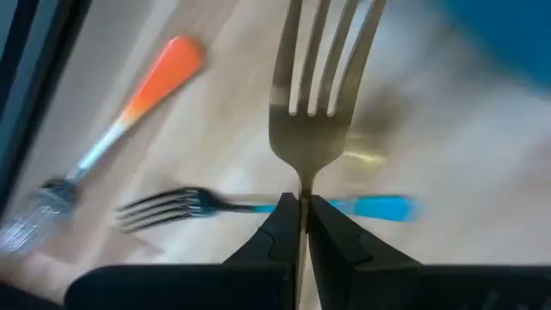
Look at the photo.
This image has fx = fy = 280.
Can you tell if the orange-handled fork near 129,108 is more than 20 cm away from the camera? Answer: no
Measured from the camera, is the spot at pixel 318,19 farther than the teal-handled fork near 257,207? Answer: no
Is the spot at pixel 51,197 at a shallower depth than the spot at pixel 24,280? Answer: yes
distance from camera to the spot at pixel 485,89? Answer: 14.1 cm
